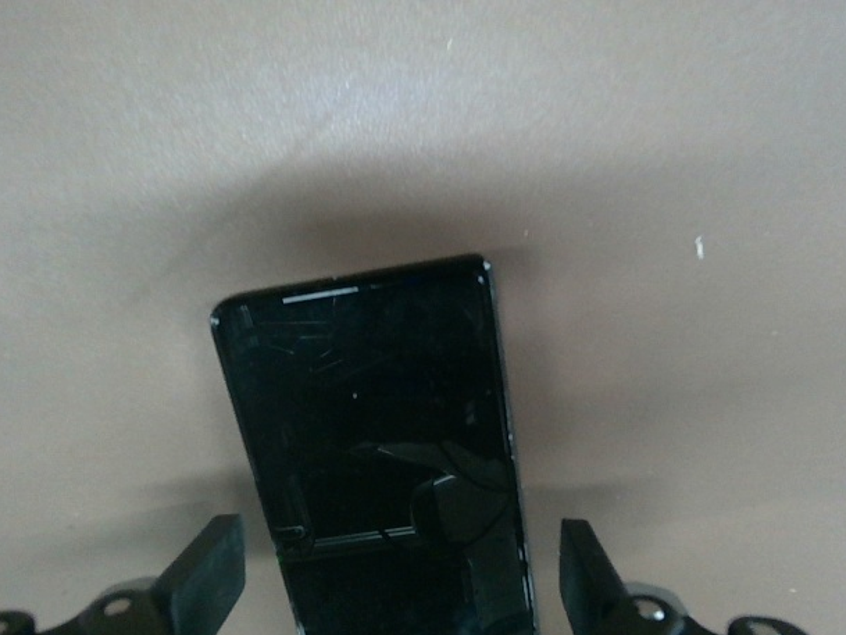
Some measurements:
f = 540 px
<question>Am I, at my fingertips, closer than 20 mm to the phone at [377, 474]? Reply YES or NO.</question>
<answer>NO.</answer>
